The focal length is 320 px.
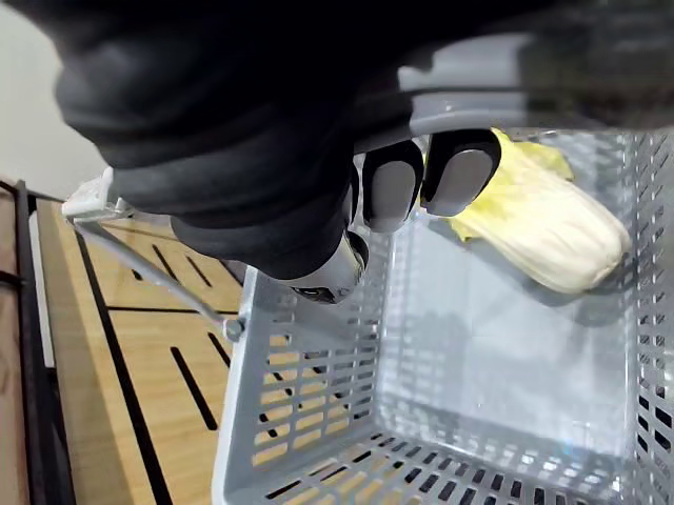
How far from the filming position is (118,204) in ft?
0.397

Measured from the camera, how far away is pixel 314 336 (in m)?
0.307

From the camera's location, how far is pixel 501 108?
0.064 m

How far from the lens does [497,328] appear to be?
31.0 centimetres

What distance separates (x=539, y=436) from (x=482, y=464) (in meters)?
0.055

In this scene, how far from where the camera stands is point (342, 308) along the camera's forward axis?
0.335 meters

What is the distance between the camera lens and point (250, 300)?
0.256 m

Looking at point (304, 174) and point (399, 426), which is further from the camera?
point (399, 426)

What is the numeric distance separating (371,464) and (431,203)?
265 millimetres

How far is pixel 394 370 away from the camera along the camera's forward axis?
1.177 ft

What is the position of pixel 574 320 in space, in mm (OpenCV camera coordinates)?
(217, 50, 280)

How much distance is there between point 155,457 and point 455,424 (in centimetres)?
40.4

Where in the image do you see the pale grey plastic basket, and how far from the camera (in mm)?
(316,420), 304 mm

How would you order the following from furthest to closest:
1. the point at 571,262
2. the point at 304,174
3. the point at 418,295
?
1. the point at 418,295
2. the point at 571,262
3. the point at 304,174

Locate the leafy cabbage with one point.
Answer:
(548, 237)

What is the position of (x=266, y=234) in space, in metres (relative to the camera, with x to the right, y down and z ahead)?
(-0.014, -0.007, 0.071)

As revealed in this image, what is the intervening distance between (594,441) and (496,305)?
0.129m

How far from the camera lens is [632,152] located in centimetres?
27.0
